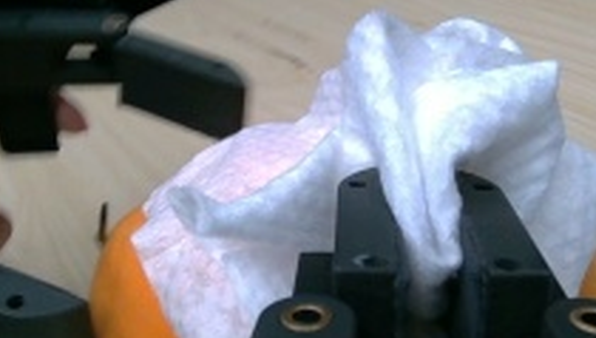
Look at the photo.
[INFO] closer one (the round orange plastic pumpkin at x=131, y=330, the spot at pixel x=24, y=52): the round orange plastic pumpkin at x=131, y=330
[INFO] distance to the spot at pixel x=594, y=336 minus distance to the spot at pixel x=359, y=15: -38 centimetres
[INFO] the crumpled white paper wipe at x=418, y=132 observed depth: 10 centimetres
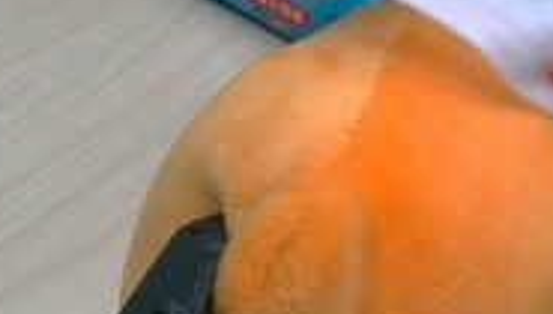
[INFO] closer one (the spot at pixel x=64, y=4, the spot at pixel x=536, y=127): the spot at pixel x=536, y=127
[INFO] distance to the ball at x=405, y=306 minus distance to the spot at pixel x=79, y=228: -19 centimetres
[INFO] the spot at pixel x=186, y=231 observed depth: 9 centimetres
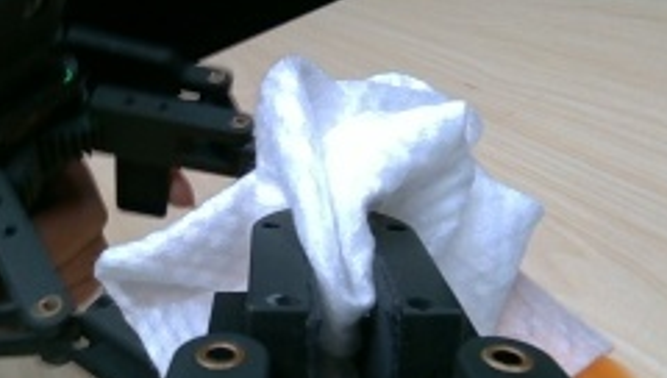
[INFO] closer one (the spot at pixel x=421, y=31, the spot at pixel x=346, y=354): the spot at pixel x=346, y=354
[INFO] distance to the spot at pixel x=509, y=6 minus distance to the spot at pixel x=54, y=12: 35 centimetres
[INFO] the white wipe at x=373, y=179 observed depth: 10 centimetres
